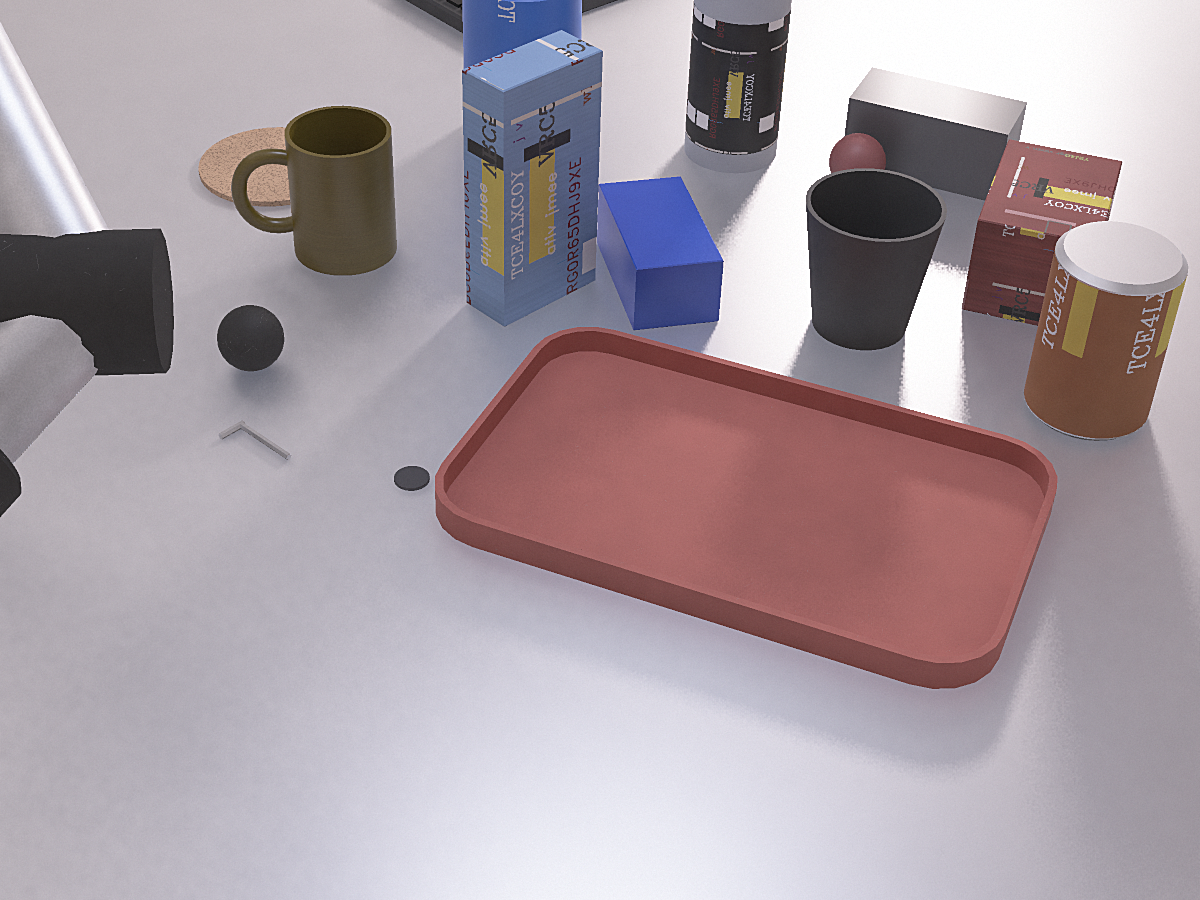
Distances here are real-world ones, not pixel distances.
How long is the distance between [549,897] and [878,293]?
458 mm

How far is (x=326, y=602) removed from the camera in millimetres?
943

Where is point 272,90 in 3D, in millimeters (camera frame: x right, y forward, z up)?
(-248, 1375, 272)

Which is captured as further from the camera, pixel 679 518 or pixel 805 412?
pixel 805 412

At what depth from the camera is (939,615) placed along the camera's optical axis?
0.944 m

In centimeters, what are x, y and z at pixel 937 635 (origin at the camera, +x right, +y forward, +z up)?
(17.3, 93.3, -9.5)

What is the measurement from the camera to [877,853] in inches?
32.50

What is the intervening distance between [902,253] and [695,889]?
0.435m

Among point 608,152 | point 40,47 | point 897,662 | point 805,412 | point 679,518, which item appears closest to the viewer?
point 897,662

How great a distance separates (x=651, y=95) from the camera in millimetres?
1387

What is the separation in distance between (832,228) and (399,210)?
32.4 centimetres

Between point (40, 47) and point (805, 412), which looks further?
point (40, 47)

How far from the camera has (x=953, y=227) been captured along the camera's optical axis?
4.101ft

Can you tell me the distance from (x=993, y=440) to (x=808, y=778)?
10.77 inches

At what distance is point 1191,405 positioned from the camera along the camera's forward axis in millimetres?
1098

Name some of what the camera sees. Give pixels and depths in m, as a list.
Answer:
- coin (411, 478): 1.020 m
- box (1032, 224): 1.126 m

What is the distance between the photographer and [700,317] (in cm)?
114.7

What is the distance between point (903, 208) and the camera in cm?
113.6
